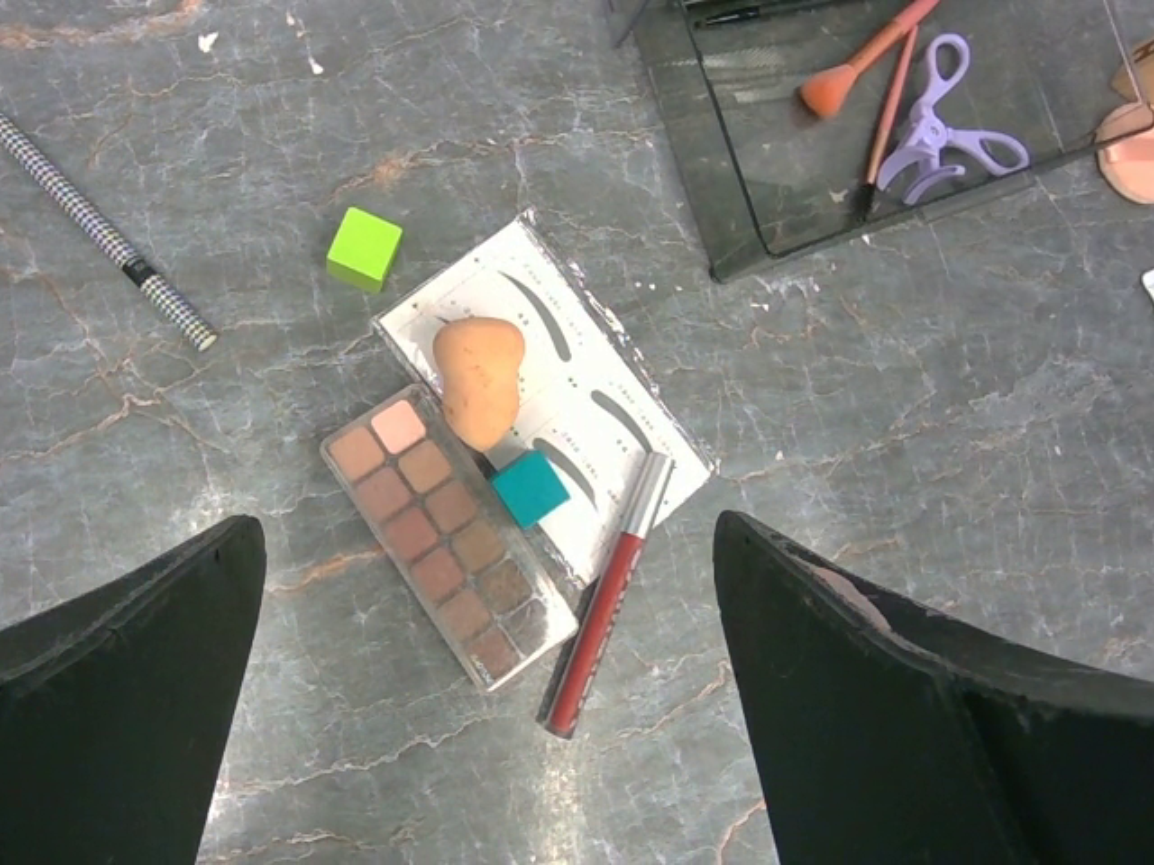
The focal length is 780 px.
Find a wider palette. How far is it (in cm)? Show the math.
Location: (412, 478)
Edges: (368, 413), (532, 659)
Apparent size = √((532 − 368)² + (659 − 413)²) = 296 px
Real size ≈ 12.8 cm
Distance = focal length × real size / apparent size = 780 × 12.8 / 296 = 33.7 cm
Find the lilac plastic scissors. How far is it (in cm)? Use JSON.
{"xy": [931, 136], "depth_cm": 39.0}
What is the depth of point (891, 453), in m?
0.39
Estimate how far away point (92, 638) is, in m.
0.09
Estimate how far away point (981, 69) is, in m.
0.43
